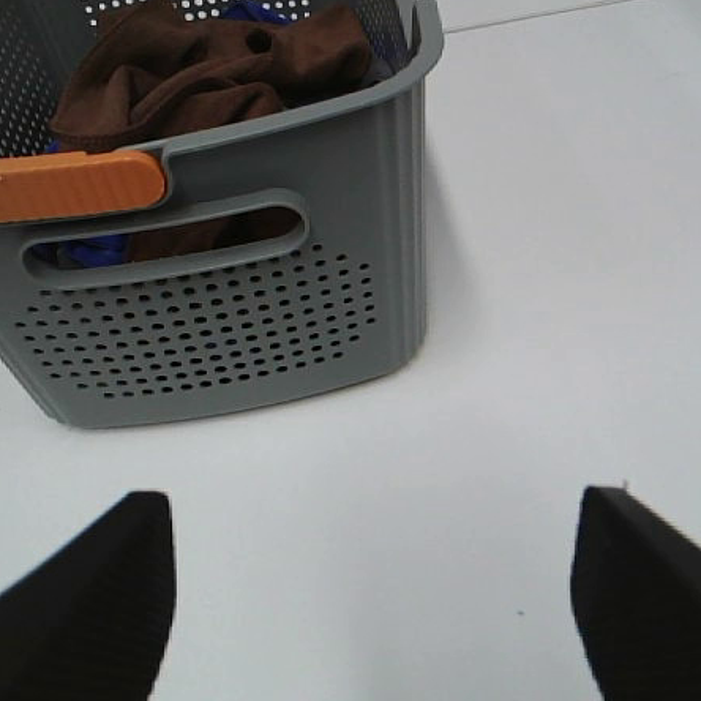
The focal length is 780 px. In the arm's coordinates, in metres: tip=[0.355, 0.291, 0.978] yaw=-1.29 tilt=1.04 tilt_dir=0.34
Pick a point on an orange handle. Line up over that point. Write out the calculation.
Orange handle: at (19, 188)
Where the gripper would land: below the image
Offset right in the image ≈ -0.136 m
Offset up in the image ≈ 0.175 m
Image right, in the arm's axes = (cos(yaw), sin(yaw)) = (cos(-1.29), sin(-1.29)) = (0.277, -0.961)
Image up, in the arm's axes = (-sin(yaw), cos(yaw)) = (0.961, 0.277)
Move = offset right × image right + offset up × image up = -0.136 × (0.277, -0.961) + 0.175 × (0.961, 0.277) = (0.131, 0.179) m
Goal = tip + move = (0.355, 0.291) + (0.131, 0.179) = (0.486, 0.470) m
Length of the move = √(0.131² + 0.179²) = 0.222 m
Lined up to begin with (within 0.02 m)? 0.222 ≥ 0.02, so no
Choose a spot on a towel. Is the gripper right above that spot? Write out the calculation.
Towel: at (209, 74)
Where the gripper would land: below the image
Offset right in the image ≈ -0.097 m
Offset up in the image ≈ 0.325 m
Image right, in the arm's axes = (cos(yaw), sin(yaw)) = (cos(-1.29), sin(-1.29)) = (0.277, -0.961)
Image up, in the arm's axes = (-sin(yaw), cos(yaw)) = (0.961, 0.277)
Move = offset right × image right + offset up × image up = -0.097 × (0.277, -0.961) + 0.325 × (0.961, 0.277) = (0.285, 0.183) m
Goal = tip + move = (0.355, 0.291) + (0.285, 0.183) = (0.640, 0.474) m
Length of the move = √(0.285² + 0.183²) = 0.339 m
Lined up (within 0.02 m)? 0.339 ≥ 0.02, so no
